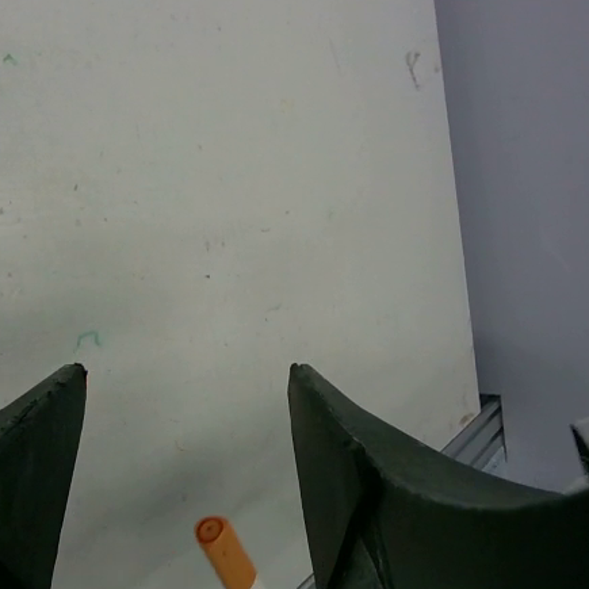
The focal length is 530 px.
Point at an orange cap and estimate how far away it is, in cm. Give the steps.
Pixel: (220, 543)
Endpoints: (211, 565), (241, 547)
Apparent size = √((241 - 211)² + (565 - 547)²) = 35 px
True size ≈ 1.1 cm
Depth = focal length × true size / apparent size = 530 × 1.1 / 35 = 16.7 cm
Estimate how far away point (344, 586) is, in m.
0.091
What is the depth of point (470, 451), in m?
0.646
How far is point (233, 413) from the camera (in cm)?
36.1
